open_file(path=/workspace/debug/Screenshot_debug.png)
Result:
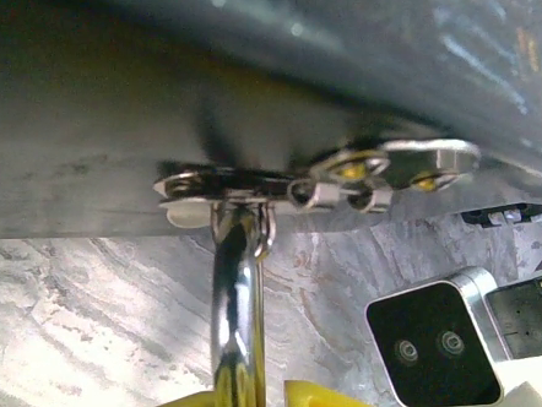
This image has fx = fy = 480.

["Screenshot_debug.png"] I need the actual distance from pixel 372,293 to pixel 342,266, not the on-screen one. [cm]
3.4 centimetres
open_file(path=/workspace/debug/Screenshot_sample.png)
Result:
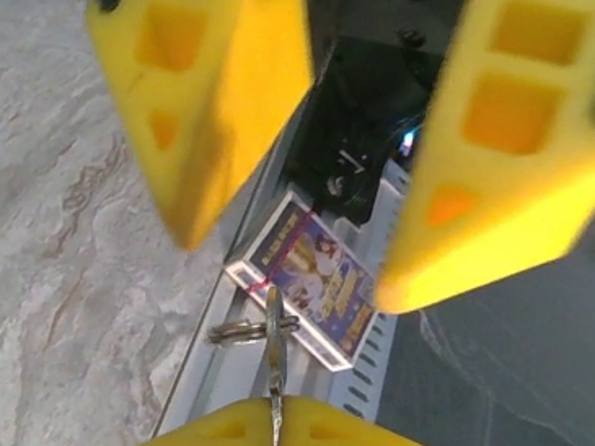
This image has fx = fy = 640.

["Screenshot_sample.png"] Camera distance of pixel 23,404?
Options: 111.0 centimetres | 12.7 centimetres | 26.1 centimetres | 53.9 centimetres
26.1 centimetres
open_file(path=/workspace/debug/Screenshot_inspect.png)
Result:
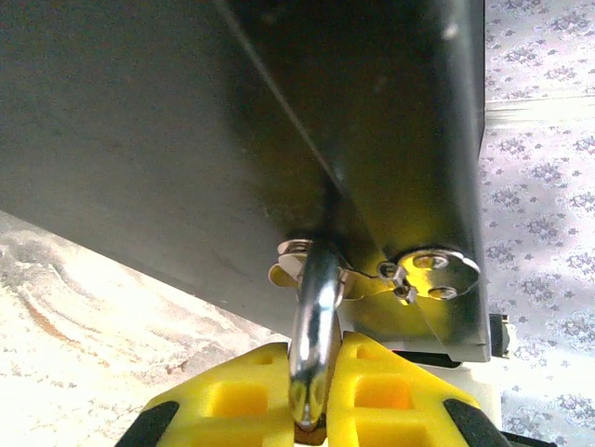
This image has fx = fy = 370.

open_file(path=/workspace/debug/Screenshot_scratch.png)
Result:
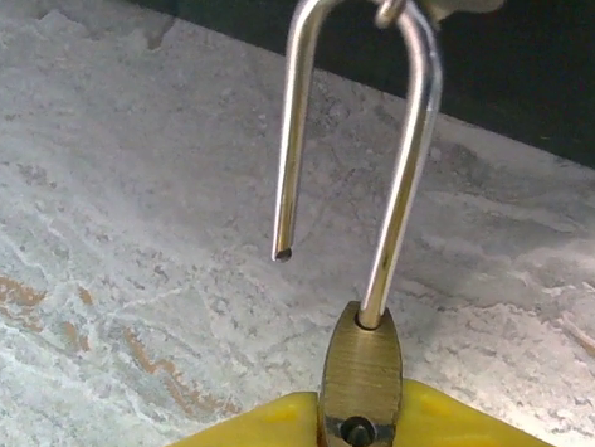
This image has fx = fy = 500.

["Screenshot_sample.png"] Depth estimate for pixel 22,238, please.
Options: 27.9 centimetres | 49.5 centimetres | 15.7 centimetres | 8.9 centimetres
27.9 centimetres
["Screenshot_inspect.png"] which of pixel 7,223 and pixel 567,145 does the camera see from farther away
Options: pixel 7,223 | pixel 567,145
pixel 567,145
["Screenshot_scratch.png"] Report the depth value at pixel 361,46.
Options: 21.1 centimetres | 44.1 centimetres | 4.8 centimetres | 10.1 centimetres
10.1 centimetres
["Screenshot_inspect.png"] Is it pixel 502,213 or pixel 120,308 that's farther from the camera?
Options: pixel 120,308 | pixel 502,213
pixel 502,213
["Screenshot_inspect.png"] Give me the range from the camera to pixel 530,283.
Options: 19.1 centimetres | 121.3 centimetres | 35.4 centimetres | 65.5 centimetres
65.5 centimetres
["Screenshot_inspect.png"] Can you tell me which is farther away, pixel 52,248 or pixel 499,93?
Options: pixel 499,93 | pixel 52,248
pixel 499,93
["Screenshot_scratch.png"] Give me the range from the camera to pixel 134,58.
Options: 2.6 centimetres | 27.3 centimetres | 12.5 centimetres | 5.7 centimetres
12.5 centimetres
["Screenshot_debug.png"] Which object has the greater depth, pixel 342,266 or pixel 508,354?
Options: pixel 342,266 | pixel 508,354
pixel 342,266
